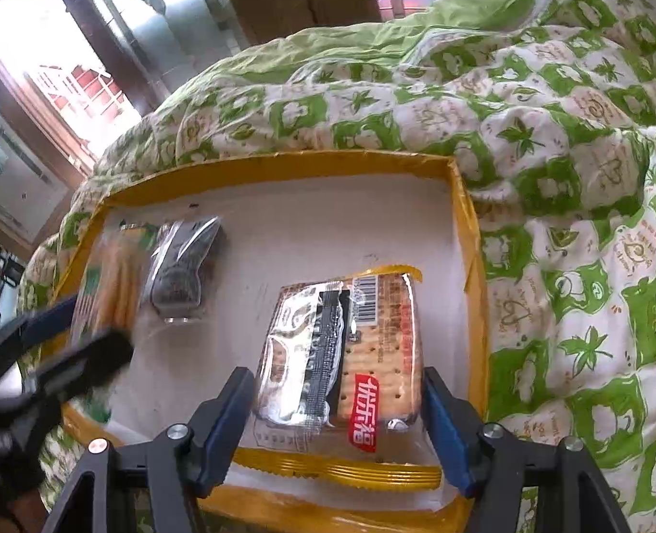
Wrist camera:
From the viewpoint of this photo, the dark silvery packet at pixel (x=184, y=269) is 0.161 m away.
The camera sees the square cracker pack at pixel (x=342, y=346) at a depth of 0.111 m.
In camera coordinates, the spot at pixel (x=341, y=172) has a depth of 0.178 m.
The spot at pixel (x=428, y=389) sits 0.094 m from the camera.
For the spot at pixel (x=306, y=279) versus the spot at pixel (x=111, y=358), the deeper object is the spot at pixel (x=306, y=279).
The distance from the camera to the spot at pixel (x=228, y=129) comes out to 0.212 m.
